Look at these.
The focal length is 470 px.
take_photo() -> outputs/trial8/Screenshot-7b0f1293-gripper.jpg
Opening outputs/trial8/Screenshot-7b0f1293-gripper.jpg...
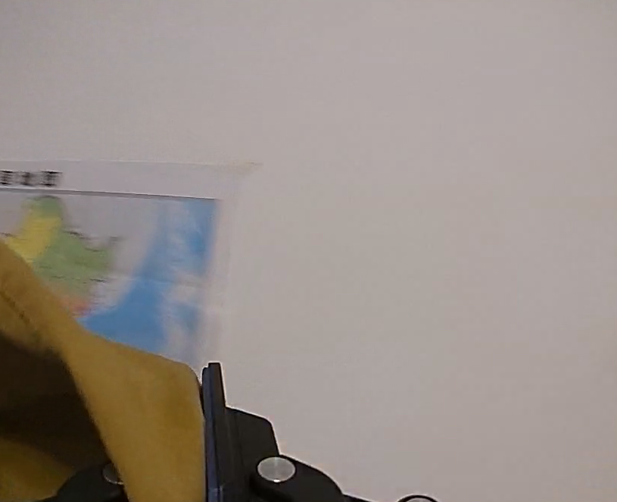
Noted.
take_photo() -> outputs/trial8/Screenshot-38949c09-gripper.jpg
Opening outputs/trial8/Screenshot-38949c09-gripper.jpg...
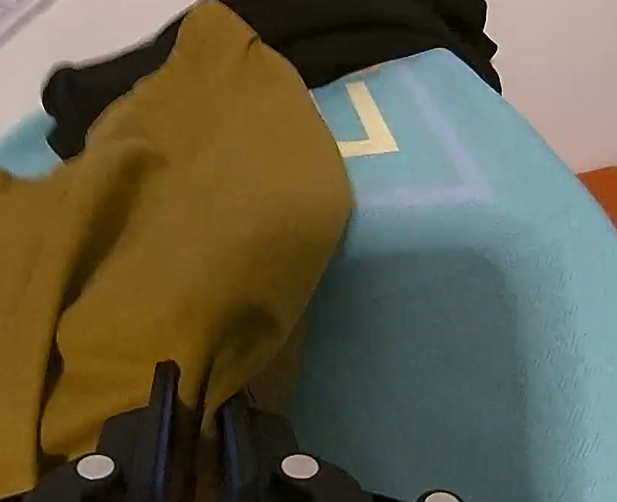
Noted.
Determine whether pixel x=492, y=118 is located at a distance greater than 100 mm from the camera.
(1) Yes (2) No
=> 1
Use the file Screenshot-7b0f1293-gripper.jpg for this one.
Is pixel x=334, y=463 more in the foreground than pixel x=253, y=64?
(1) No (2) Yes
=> 2
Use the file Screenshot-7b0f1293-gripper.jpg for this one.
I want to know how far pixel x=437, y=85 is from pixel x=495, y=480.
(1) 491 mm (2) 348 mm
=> 1
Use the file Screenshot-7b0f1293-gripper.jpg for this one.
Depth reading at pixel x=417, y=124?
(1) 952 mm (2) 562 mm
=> 2
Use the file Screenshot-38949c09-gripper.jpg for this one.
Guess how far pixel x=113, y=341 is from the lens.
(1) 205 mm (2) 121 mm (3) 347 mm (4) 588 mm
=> 2
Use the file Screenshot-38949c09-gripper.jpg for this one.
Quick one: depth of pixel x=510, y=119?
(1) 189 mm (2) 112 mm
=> 1
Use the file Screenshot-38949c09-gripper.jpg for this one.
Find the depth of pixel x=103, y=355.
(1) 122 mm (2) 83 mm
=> 1
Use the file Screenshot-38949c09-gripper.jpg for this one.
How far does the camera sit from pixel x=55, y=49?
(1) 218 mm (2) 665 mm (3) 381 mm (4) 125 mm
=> 3
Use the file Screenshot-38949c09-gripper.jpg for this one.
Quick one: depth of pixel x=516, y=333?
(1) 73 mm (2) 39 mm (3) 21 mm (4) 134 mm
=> 4
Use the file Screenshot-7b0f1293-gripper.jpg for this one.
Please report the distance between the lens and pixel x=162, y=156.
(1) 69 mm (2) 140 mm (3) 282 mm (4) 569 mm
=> 4
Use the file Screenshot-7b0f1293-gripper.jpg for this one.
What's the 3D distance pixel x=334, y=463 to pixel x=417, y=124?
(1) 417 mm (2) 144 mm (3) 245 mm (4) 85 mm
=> 1
